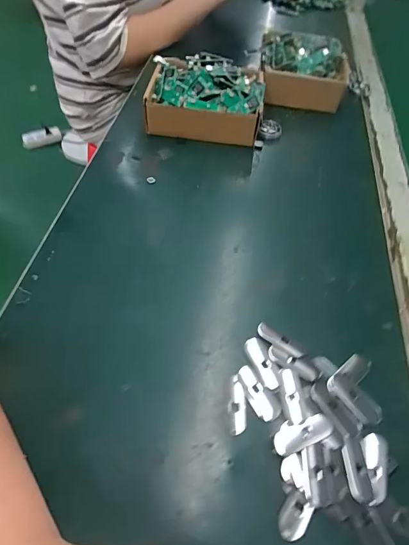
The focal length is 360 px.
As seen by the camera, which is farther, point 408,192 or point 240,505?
point 408,192

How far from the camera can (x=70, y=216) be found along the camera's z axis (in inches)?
17.35

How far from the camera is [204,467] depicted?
28.8 centimetres

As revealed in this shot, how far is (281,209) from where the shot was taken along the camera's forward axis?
1.457 feet

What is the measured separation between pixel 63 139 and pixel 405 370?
5.278ft

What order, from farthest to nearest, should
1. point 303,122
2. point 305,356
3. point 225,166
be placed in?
point 303,122 > point 225,166 > point 305,356

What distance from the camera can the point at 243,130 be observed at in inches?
20.08

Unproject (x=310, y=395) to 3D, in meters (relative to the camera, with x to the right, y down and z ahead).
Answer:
(0.094, 0.109, 0.318)

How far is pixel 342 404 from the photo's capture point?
1.040ft

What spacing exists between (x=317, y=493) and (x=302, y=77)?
576mm

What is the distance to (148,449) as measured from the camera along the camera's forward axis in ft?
0.975

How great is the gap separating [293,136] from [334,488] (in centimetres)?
46.7

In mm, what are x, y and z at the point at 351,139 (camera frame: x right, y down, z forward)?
(226, -204, 549)

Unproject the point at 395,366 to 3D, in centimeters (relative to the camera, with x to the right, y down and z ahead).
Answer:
(18.5, 9.1, 34.6)

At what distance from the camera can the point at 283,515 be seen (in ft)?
0.864

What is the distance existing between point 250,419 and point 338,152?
0.406 meters

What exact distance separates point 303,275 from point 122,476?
0.262 metres

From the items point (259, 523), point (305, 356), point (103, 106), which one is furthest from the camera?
point (103, 106)

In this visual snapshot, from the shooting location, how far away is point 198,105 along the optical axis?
502 mm

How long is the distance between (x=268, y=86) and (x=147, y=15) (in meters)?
0.325

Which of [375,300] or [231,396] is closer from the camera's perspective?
[231,396]

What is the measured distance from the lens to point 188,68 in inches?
21.01

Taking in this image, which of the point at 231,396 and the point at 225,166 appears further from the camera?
the point at 225,166
